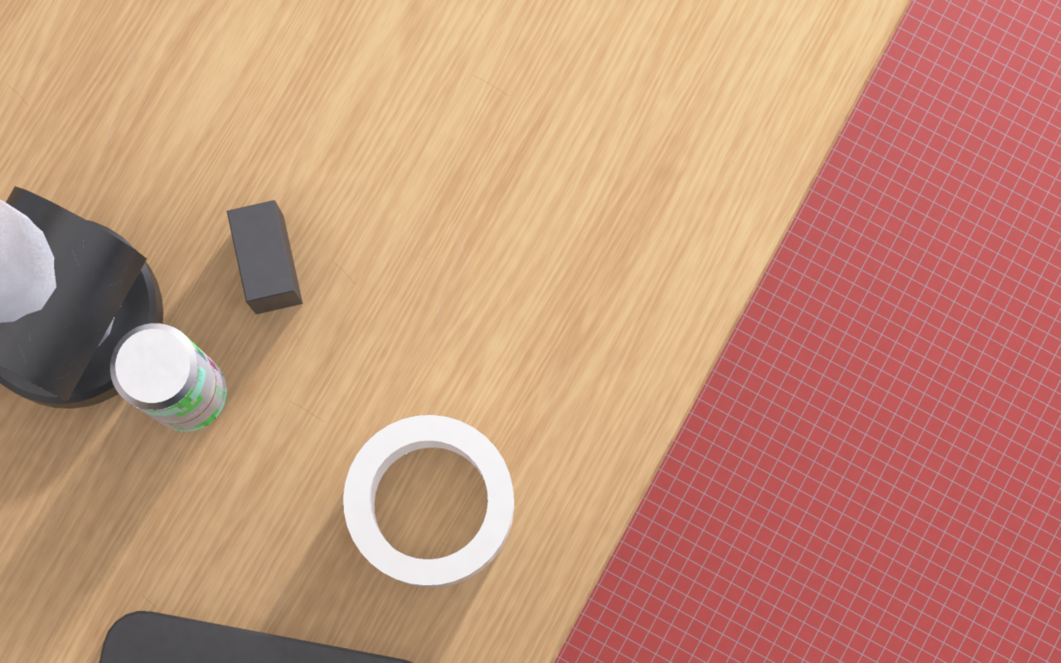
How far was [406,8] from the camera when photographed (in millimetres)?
1486

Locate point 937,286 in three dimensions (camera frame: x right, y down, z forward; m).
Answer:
(0.399, -0.044, 2.134)

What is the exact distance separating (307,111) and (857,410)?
0.825m

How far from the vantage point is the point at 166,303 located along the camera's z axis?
4.777 ft

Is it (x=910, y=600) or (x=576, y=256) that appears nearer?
(x=576, y=256)

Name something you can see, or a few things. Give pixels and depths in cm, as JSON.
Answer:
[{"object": "box", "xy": [264, 257], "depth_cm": 140.7}]

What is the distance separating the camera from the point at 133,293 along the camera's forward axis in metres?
1.422

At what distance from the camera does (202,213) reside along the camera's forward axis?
1465 millimetres

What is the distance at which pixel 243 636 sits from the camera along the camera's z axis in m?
1.413

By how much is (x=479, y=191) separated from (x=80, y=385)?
29.3cm

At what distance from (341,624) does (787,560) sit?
76.6 cm

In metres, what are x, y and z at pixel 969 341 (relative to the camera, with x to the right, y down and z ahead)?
(0.428, 0.009, 2.126)

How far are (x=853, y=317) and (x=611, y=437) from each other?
74.0cm

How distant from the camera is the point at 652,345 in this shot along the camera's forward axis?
1.451 metres

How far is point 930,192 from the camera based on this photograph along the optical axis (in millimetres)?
2148

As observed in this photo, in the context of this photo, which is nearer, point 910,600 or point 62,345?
point 62,345

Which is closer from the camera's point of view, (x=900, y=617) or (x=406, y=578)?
(x=406, y=578)

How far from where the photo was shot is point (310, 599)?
4.681 ft
